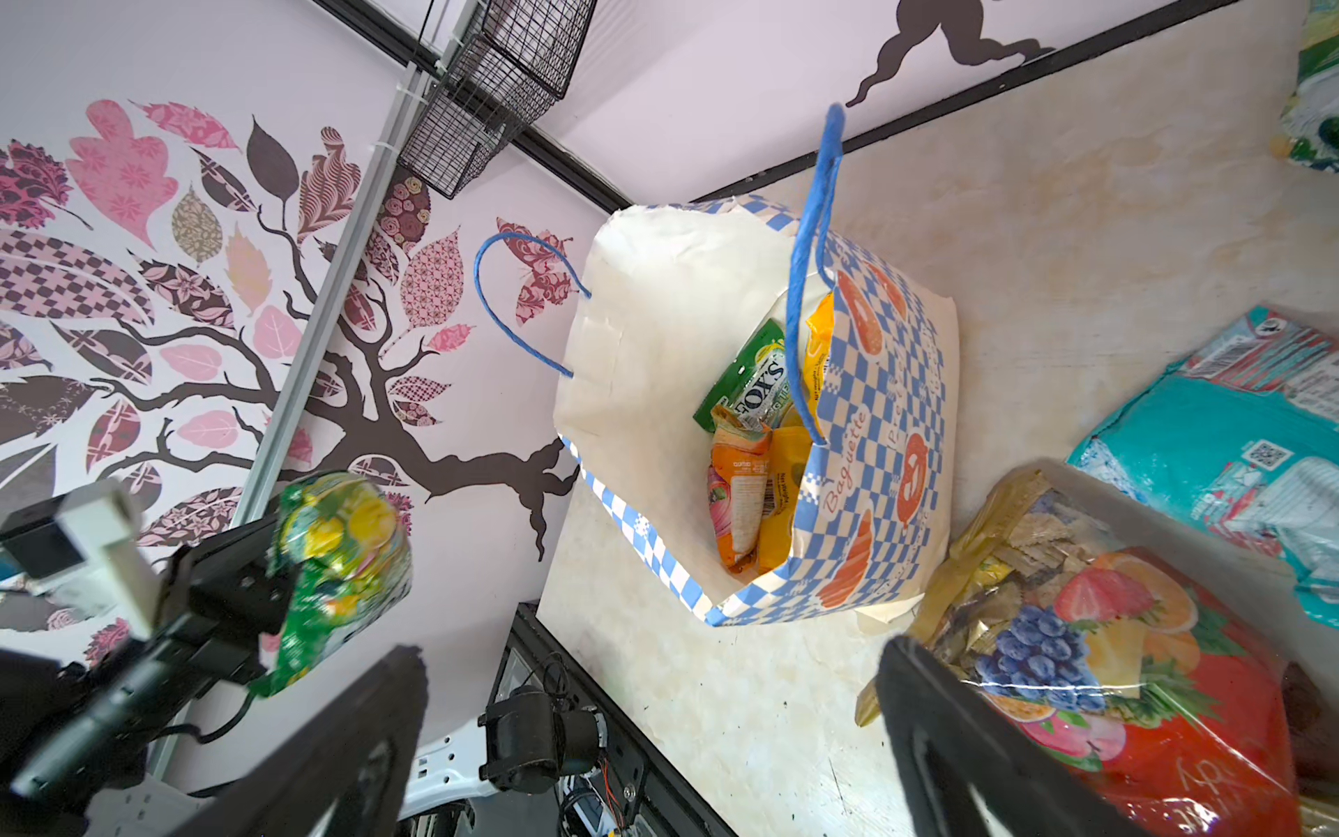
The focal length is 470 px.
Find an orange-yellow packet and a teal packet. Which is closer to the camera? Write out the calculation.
Orange-yellow packet: at (736, 475), depth: about 42.5 cm
Teal packet: at (1164, 443), depth: about 27.8 cm
Compare the depths: 27.8 < 42.5
Answer: teal packet
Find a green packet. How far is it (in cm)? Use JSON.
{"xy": [750, 388], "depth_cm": 52.2}
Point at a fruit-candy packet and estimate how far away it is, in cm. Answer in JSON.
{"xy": [1109, 655], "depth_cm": 23.7}
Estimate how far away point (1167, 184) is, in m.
0.34
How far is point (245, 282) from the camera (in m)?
0.60
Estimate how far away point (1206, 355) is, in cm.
29.4
